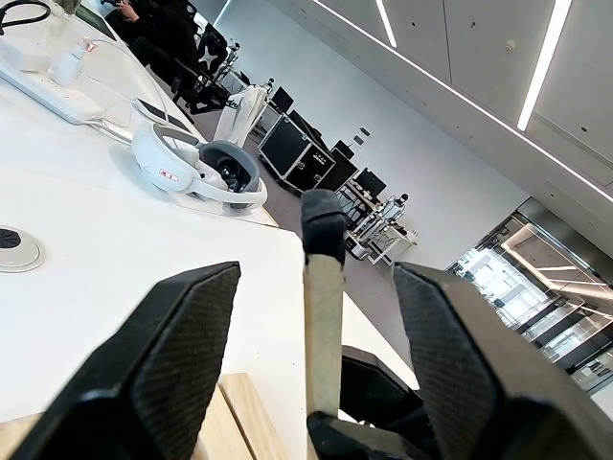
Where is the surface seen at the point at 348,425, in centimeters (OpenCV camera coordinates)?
(1.2, 5.7, 9.5)

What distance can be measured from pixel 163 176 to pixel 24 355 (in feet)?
1.139

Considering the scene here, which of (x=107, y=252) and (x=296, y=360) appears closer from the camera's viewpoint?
(x=107, y=252)

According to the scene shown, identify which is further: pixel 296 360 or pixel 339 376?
pixel 296 360

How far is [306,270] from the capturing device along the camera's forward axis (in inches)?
3.71

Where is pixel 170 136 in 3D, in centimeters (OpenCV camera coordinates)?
(-28.9, -23.3, 59.2)

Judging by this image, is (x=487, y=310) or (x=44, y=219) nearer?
(x=487, y=310)

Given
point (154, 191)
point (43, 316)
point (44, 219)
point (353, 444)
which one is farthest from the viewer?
point (154, 191)

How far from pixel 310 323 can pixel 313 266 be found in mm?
19

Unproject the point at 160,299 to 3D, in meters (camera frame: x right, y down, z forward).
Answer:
(-0.036, 0.011, 0.068)

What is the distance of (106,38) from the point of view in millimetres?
995

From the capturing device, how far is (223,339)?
88 mm

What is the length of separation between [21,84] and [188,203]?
0.294m

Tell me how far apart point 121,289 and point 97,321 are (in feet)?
0.157

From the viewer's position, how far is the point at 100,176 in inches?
16.72

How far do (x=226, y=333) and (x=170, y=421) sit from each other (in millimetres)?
32

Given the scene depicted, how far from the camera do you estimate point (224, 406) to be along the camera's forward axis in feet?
0.860

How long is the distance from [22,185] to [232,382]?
1.031 feet

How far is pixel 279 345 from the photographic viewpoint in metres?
0.413

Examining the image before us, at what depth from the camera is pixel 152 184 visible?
510 millimetres

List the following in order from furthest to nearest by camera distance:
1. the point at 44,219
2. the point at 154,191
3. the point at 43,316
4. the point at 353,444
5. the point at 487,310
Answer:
the point at 154,191
the point at 44,219
the point at 43,316
the point at 353,444
the point at 487,310

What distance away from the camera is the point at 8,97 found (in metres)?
0.413

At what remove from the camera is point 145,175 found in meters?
0.515
